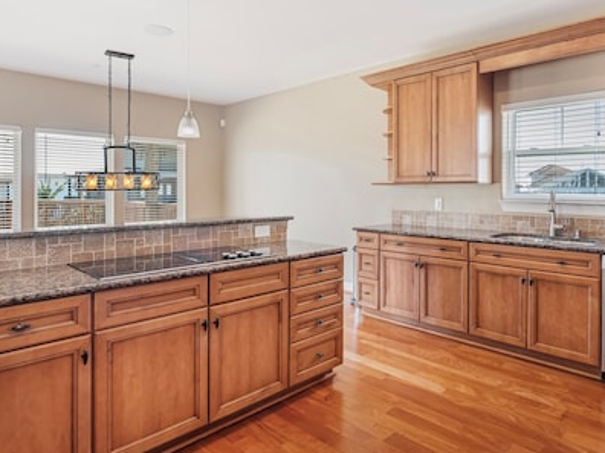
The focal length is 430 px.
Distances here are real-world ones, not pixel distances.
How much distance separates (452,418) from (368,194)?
113 inches

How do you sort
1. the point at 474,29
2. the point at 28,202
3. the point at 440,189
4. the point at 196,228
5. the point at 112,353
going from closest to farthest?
the point at 112,353 → the point at 196,228 → the point at 474,29 → the point at 440,189 → the point at 28,202

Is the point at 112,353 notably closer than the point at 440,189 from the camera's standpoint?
Yes

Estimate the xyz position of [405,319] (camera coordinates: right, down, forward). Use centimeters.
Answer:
(99, 87, 400)

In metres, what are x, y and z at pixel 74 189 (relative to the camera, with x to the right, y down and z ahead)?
(-2.89, -0.50, 5.96)

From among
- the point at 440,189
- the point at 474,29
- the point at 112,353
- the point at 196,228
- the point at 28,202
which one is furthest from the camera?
the point at 28,202

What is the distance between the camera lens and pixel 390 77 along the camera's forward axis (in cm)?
414

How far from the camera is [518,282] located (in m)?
3.10

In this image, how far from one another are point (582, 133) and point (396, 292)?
7.01 ft

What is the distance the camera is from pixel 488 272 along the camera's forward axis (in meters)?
3.28

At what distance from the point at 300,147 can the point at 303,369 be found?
141 inches

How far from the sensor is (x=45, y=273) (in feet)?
7.39

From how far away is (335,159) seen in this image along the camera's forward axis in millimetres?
5287

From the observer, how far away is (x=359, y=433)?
2390 mm

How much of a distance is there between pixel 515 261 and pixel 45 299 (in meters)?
2.89

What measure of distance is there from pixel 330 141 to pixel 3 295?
4.01 metres

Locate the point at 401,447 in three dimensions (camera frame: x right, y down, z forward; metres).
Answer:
(0.52, 1.13, 2.24)

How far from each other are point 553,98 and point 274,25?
98.7 inches

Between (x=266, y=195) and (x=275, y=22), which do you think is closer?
(x=275, y=22)

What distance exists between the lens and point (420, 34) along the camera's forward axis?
3744 mm

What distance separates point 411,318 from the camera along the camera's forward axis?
391cm

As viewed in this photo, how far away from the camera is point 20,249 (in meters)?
2.35

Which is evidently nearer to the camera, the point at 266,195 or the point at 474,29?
the point at 474,29
